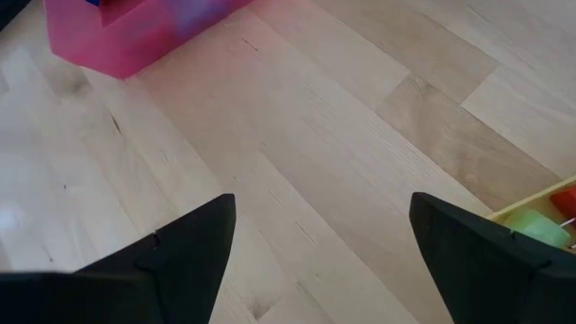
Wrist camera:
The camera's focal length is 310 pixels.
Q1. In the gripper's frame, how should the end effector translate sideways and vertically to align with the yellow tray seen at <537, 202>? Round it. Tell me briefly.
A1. Go 15 centimetres to the right and 5 centimetres down.

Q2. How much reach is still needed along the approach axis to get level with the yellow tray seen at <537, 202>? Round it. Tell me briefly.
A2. 9 centimetres or so.

